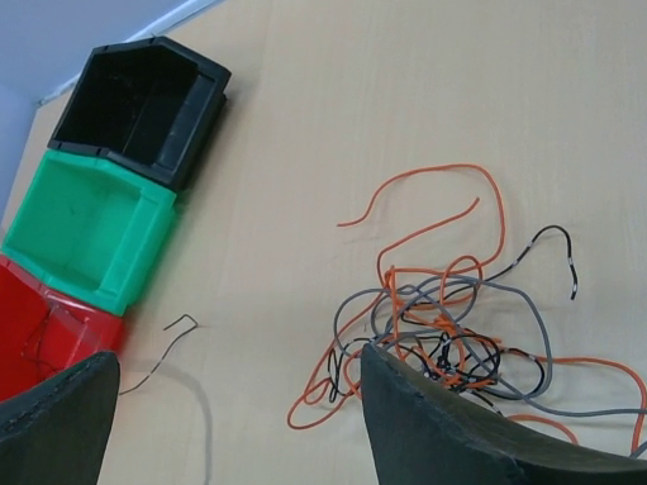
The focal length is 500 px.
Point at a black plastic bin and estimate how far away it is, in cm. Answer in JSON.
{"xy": [147, 100], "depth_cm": 57.1}
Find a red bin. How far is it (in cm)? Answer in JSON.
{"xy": [29, 329], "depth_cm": 55.0}
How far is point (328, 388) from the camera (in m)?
0.315
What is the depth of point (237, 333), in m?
0.380
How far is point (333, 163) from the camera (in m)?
0.369
